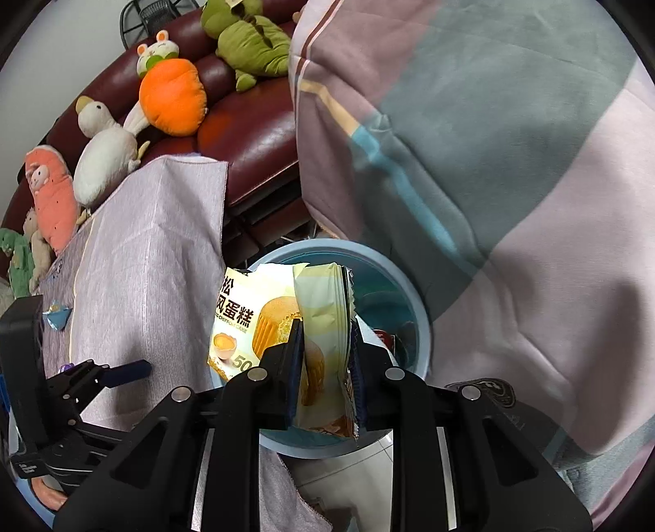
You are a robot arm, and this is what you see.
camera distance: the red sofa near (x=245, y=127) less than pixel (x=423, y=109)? No.
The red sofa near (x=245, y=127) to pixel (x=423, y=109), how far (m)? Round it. 0.53
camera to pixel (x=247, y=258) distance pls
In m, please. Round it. 0.72
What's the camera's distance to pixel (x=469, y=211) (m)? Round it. 0.11
